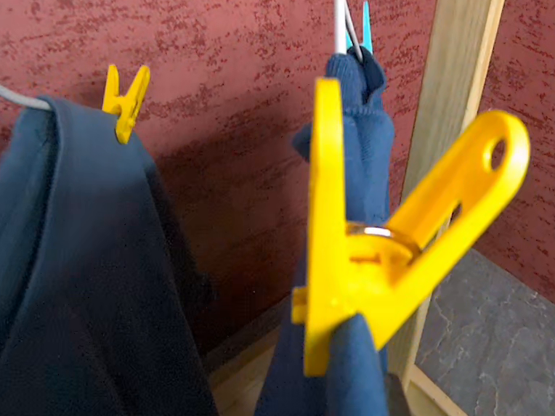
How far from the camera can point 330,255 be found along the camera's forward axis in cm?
9.0

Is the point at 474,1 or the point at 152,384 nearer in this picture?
the point at 474,1

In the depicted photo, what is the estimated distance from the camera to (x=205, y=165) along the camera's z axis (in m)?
0.483

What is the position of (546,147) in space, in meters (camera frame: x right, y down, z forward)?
(0.388, -0.078, 0.648)

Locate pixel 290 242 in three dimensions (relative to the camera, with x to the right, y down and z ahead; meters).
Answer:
(0.021, 0.037, 0.639)

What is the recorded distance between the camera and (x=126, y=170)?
0.318 m

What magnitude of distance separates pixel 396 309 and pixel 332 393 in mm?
20

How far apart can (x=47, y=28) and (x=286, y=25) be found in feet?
0.656

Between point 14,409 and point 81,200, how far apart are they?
0.086 m

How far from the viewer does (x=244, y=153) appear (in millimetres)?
507

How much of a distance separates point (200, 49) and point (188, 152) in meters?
0.092

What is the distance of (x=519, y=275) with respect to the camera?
0.779m

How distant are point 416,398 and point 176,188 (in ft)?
1.084

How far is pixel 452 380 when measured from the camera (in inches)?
23.74

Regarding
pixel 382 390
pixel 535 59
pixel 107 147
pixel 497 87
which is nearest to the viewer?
pixel 382 390

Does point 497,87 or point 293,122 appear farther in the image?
point 497,87

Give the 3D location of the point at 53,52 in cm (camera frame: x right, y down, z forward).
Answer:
(-14.6, -10.0, 34.8)

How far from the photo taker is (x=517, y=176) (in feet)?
0.304

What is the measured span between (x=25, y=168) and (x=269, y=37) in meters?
0.278

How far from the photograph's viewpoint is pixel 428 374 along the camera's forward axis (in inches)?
24.02

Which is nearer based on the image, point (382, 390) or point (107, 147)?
point (382, 390)

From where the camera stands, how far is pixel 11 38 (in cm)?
32.8

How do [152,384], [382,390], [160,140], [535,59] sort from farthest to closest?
[535,59]
[160,140]
[152,384]
[382,390]
